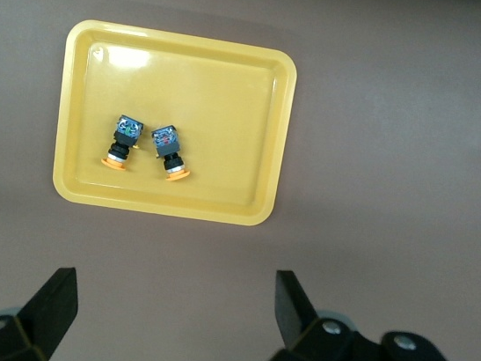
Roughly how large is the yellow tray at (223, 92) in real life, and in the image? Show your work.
Physical span: about 33.1 cm
Edge pixels: (59, 107), (284, 140)
Span in pixels = sqrt((284 - 59)^2 + (140 - 107)^2) = 227 px
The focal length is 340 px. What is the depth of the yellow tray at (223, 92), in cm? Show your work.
Depth = focal length * physical span / span in pixels = 340 * 33.1 / 227 = 49.6 cm
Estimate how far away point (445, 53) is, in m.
0.529
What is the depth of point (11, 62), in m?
0.504
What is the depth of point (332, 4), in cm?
51.3
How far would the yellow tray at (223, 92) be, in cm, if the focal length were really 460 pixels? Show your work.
Depth = focal length * physical span / span in pixels = 460 * 33.1 / 227 = 67.1 cm
